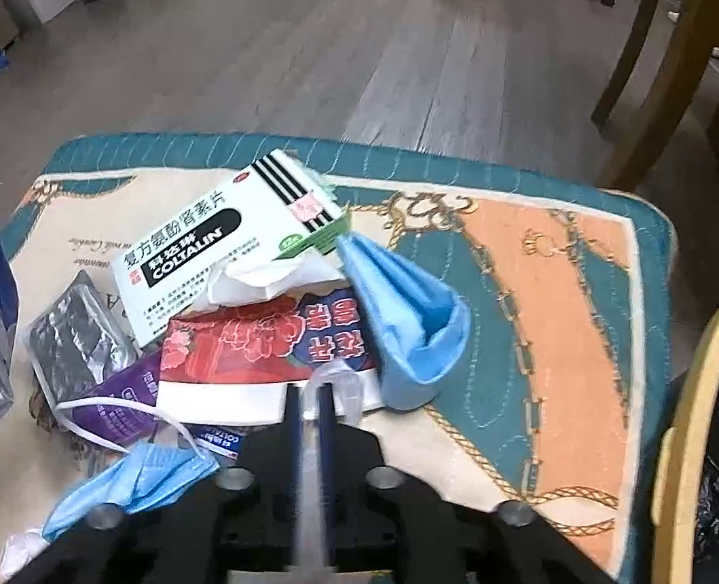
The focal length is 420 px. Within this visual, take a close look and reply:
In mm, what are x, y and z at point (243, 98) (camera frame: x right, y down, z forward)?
(-207, -360, 695)

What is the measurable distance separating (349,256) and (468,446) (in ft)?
0.328

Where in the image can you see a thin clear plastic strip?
(314, 506)

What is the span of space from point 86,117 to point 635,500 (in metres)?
1.111

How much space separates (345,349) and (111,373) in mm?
133

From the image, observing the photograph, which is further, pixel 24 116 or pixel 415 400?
pixel 24 116

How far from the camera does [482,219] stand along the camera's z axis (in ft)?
0.746

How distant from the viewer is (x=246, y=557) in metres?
0.064

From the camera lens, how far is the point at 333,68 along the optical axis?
714 mm

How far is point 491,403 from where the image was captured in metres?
0.182

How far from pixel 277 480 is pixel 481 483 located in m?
0.119

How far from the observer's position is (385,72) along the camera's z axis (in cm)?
69.1

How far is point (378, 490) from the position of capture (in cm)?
7.7

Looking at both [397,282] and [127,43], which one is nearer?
[397,282]

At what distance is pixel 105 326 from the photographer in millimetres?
214

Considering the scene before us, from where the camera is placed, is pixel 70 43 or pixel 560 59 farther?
pixel 70 43

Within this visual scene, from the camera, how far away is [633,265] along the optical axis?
201 mm

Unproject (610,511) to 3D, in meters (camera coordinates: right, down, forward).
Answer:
(0.119, 0.098, 0.147)
